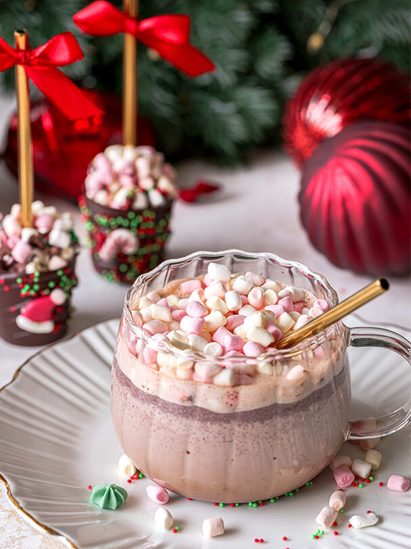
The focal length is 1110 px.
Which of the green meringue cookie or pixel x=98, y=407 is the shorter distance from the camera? The green meringue cookie.
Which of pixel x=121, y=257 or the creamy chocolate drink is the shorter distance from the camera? The creamy chocolate drink.
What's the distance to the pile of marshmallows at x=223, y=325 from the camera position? 0.461 m.
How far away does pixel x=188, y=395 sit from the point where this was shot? 0.436 m.
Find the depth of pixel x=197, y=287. 0.497 m.
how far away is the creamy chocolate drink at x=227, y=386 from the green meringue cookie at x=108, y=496 0.073 m.
